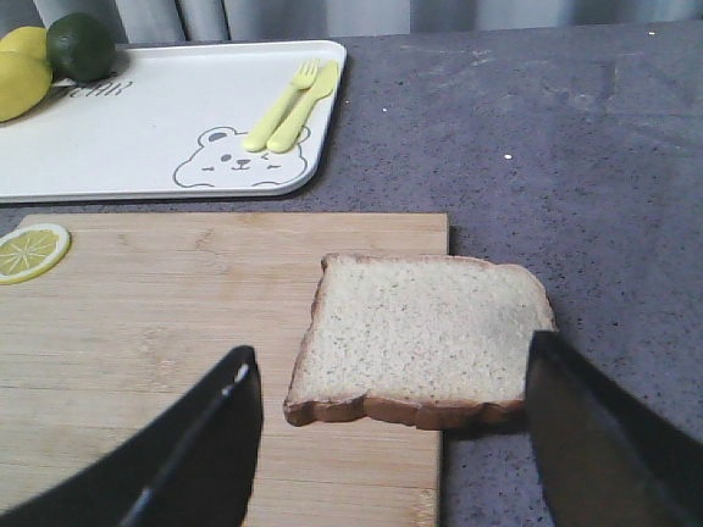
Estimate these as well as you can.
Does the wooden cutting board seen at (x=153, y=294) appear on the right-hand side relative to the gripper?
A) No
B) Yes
A

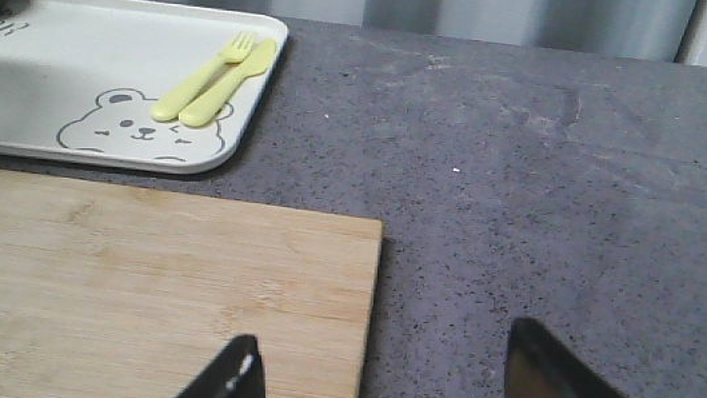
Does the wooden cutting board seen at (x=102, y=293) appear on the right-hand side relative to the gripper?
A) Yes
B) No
B

